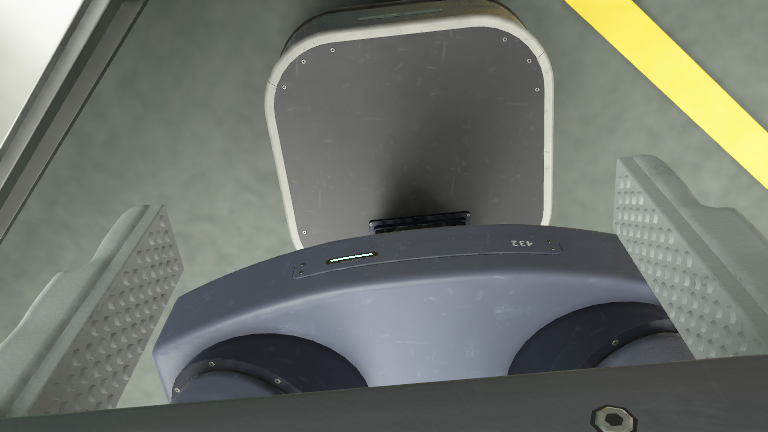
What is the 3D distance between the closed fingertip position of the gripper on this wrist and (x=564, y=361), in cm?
36.1

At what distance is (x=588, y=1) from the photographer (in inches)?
48.20

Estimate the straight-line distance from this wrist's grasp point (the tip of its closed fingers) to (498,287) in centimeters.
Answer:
34.6

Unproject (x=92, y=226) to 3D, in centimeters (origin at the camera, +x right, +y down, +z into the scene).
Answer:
(-65.6, 2.4, 146.0)

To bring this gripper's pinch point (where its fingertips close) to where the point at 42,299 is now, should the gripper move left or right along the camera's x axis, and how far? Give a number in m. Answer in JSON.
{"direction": "left", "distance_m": 0.068}

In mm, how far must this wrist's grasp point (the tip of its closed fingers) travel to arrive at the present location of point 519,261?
355

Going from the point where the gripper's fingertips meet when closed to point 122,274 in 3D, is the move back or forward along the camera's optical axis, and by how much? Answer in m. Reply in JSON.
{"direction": "back", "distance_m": 0.028}

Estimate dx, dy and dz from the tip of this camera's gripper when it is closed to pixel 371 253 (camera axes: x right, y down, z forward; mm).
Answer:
(-12, 31, 365)

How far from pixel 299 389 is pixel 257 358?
40 millimetres

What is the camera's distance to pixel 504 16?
1038mm

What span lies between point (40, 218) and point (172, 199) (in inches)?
12.04

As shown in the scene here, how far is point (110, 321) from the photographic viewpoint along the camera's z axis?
127 mm

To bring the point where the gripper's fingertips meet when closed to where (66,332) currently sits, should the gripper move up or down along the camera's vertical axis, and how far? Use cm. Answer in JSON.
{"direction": "down", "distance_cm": 2.1}

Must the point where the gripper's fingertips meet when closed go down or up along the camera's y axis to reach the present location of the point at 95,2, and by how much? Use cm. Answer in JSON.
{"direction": "up", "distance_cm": 14.0}

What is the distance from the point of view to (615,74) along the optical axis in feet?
4.26

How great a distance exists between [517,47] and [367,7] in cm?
29.2

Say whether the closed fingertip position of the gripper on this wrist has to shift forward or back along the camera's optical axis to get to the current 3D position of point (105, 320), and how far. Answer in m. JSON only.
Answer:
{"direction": "back", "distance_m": 0.038}

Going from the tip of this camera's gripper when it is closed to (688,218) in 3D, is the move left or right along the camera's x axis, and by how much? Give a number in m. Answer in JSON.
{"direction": "right", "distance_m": 0.058}

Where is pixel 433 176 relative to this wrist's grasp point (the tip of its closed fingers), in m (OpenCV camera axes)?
(0.084, -0.068, 0.963)

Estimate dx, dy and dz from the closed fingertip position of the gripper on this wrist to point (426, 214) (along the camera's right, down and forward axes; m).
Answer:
(0.074, -0.003, 0.998)
